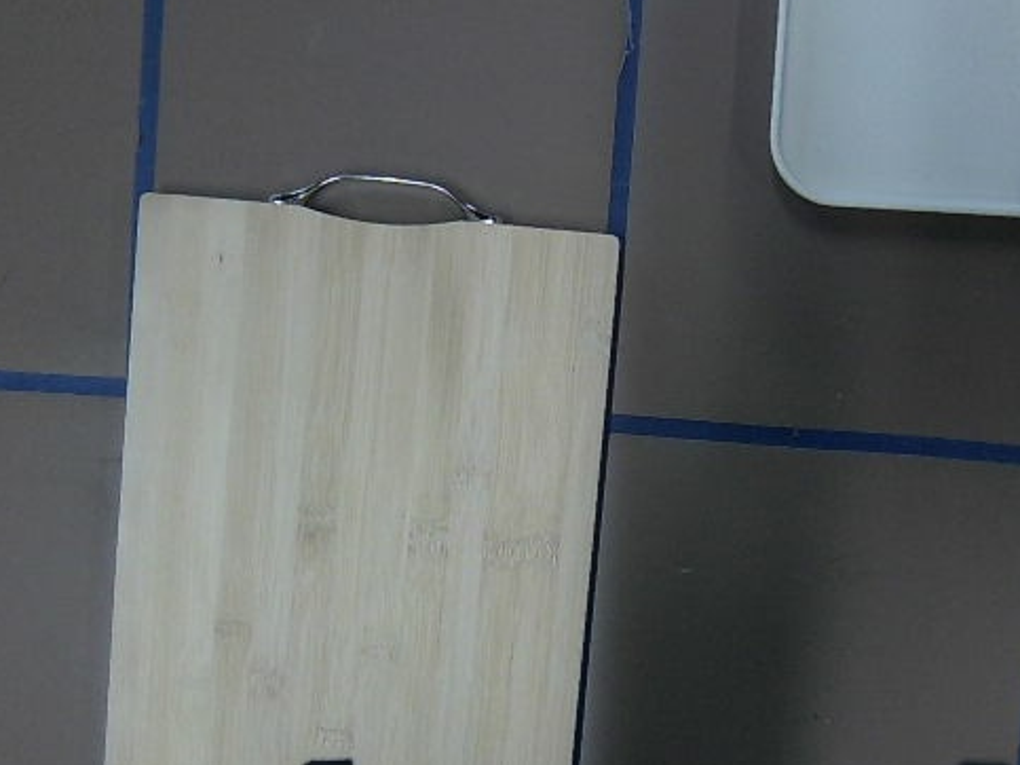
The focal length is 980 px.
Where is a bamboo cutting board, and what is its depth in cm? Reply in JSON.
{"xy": [368, 402], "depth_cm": 49.9}
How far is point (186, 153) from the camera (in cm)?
49.8
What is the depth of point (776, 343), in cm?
50.1
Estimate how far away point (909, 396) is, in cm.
49.9
